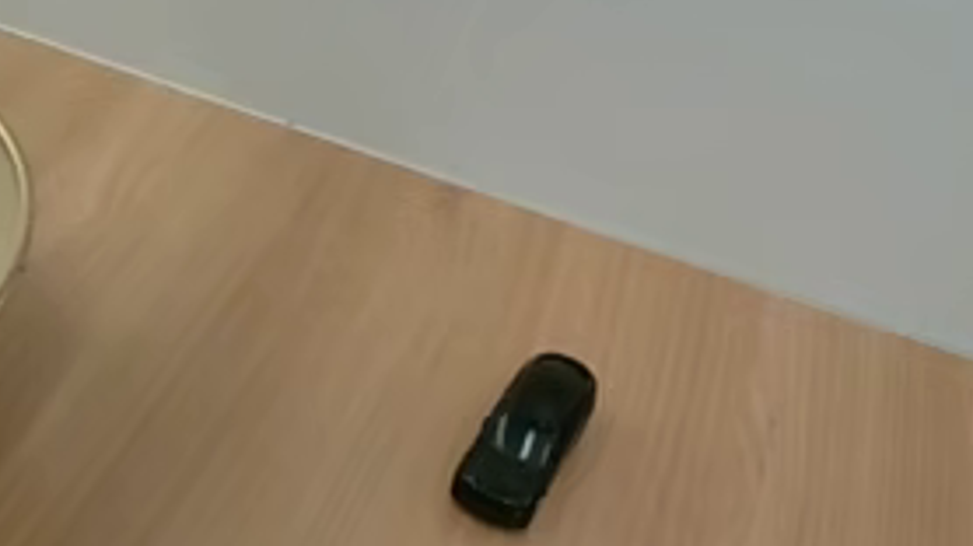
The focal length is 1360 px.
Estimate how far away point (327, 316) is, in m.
0.47
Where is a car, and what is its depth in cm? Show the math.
Location: (540, 418)
Opposite edges: (488, 416), (563, 460)
Size in the image = √((563 − 488)² + (460 − 416)²) = 87 px
Actual size ≈ 2.7 cm
Distance from the camera = focal length × actual size / size in the image = 1360 × 2.7 / 87 = 42.2 cm
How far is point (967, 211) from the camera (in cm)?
49.2
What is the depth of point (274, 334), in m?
0.46
